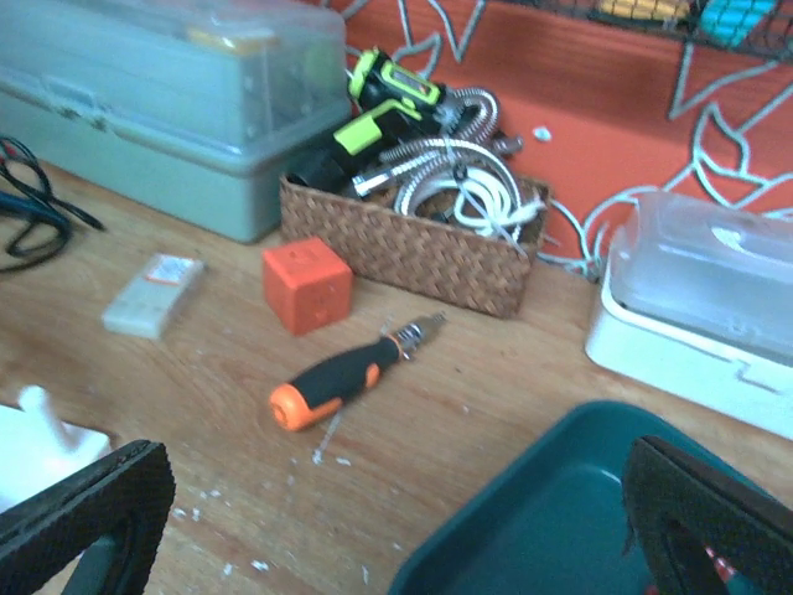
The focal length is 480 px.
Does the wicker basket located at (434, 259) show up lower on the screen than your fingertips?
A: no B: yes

A: no

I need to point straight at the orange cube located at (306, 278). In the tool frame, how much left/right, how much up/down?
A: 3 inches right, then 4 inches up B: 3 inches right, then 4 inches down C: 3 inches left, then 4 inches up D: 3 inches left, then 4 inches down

D: 3 inches left, then 4 inches down

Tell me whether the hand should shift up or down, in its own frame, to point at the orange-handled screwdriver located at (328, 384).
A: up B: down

B: down

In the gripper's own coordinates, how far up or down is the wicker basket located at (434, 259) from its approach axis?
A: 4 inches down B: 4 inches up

A: 4 inches down

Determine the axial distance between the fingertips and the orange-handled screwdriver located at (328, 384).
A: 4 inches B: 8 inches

B: 8 inches

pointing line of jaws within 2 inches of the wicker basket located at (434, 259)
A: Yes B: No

B: No

